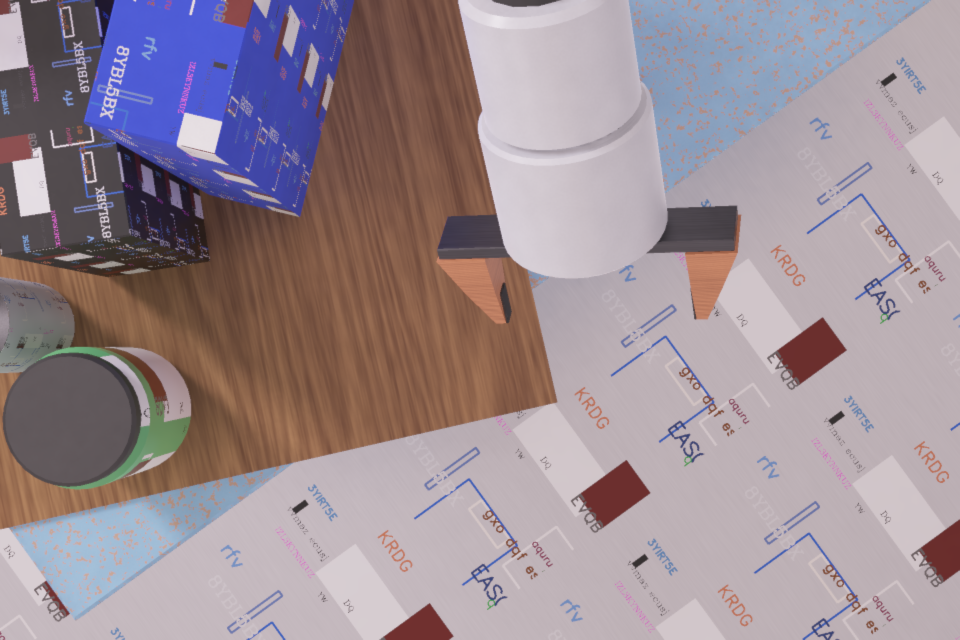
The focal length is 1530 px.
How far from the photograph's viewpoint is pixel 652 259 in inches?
70.91

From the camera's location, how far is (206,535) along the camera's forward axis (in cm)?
179.6

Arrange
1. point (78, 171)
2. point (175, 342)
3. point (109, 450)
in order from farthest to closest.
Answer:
1. point (175, 342)
2. point (109, 450)
3. point (78, 171)

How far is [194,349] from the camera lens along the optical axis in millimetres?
912

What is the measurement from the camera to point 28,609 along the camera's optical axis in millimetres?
1794

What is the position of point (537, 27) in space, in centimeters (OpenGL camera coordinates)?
(2.1, 10.5, -54.8)

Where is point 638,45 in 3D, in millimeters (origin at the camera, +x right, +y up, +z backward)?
(95, 165, -918)

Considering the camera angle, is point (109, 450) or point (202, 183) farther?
point (202, 183)

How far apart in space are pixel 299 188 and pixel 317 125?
0.131ft

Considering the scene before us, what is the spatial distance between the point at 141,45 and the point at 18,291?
0.794 feet

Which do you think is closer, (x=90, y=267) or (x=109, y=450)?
(x=109, y=450)

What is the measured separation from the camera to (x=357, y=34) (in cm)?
91.6

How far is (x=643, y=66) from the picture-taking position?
0.918 m

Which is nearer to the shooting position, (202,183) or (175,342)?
(202,183)

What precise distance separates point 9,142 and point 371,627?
117.4 centimetres

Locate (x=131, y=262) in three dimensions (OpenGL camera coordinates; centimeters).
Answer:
(-19.2, 3.2, -84.1)

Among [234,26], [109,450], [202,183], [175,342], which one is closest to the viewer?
[234,26]

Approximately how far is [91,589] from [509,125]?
0.472 meters

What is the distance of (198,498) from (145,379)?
12.8 centimetres

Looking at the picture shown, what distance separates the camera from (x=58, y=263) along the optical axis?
784 mm

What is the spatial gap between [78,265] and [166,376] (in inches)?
3.49

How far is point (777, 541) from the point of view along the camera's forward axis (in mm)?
1794

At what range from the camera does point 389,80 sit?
3.002 feet
